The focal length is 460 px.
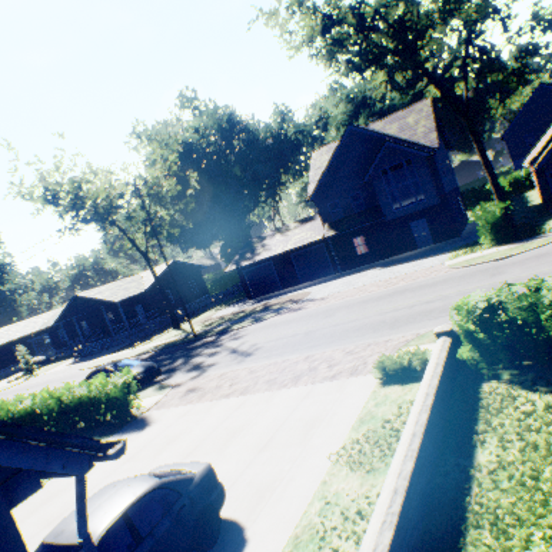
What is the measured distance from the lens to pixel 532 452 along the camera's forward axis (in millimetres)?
7522

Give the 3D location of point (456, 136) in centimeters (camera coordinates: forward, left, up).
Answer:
(7316, -2782, 2146)

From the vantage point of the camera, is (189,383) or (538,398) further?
(189,383)

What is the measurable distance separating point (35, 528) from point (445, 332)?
11621 mm

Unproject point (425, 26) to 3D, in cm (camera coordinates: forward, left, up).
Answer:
(2228, -696, 1168)

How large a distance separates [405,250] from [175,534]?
110ft

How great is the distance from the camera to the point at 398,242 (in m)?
38.1

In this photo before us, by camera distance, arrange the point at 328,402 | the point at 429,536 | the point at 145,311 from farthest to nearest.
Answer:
the point at 145,311
the point at 328,402
the point at 429,536

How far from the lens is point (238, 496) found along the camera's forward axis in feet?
30.5

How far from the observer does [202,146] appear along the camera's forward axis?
221 ft

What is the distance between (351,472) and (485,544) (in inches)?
122

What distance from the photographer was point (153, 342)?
39.8m

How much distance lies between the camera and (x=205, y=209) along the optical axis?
223 ft

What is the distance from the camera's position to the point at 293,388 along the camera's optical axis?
1476 cm

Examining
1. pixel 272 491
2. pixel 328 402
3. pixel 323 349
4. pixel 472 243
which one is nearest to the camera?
pixel 272 491

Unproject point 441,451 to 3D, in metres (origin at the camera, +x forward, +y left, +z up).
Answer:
(8.45, -3.01, -3.22)

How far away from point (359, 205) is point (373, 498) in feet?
142

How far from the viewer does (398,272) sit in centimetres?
2995

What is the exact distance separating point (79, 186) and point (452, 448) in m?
35.7

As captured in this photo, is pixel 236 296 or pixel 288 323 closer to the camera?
pixel 288 323

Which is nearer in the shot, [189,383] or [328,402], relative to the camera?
[328,402]

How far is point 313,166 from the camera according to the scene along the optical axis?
141 ft

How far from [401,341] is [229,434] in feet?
21.8
